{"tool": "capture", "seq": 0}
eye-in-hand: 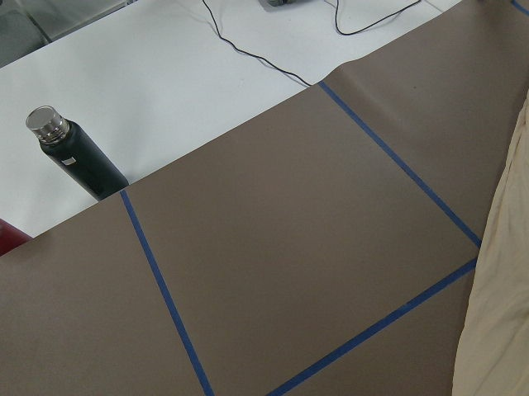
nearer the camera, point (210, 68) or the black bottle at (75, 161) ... the black bottle at (75, 161)
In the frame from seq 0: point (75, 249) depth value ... 61.4 cm
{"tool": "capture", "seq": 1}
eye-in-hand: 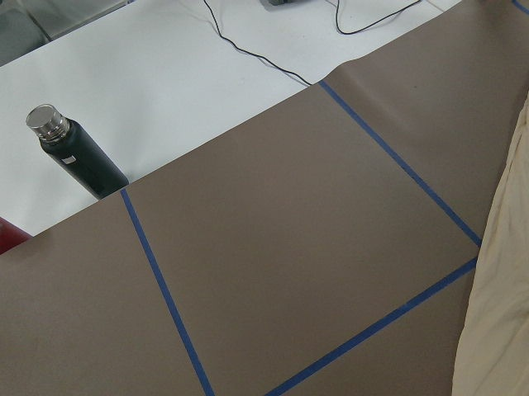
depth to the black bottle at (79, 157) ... 63.9 cm
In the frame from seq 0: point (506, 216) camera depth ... 52.4 cm
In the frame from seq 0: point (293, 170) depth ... 62.0 cm
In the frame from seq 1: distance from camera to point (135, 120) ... 87.3 cm
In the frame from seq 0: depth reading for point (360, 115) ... 65.2 cm
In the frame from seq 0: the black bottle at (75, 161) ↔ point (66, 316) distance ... 24.7 cm
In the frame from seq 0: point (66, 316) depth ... 56.1 cm
